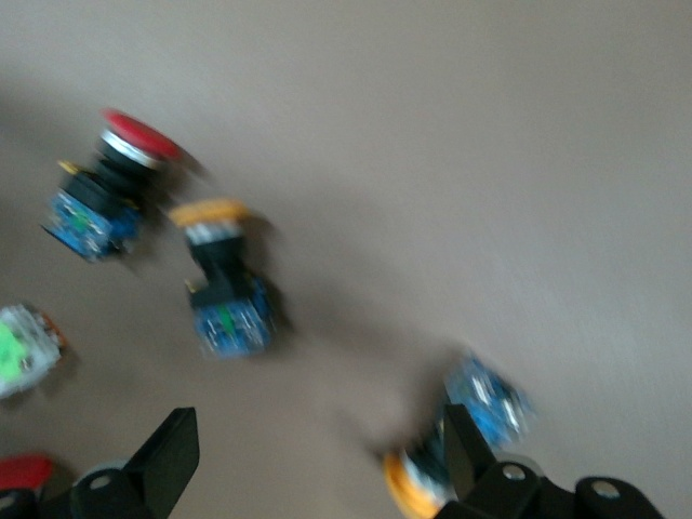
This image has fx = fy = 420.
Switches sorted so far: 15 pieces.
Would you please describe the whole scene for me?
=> The photo looks down at a plain greyish surface with several push-button switches lying on it, and the image is blurred by motion. On the left are switches with a red cap and a yellow-orange cap, plus a part with a bright green patch and a red object near the bottom edge. Another yellow-capped switch lies at the lower right, partly hidden by one of the black gripper jaws that reach in from the bottom.
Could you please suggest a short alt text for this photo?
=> Blurry view of push-button switches with coloured caps and blue bases scattered on a plain grey surface.
So how far away from us is the blurred yellow-capped button located at (489, 404) in this picture? Report lengths in centimetres. A rough figure will do.
=> 19 centimetres.
The surface at (543, 275) is less than 30 centimetres from camera, true? (Y/N)
=> Y.
Please tell me the depth of the surface at (238, 290) as seen from the camera. Report lengths in centimetres. A rough figure will do.
=> 21 centimetres.
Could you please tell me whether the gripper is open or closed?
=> The gripper looks open, with a wide gap between its two black jaws.
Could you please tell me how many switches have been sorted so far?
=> 15 pieces.
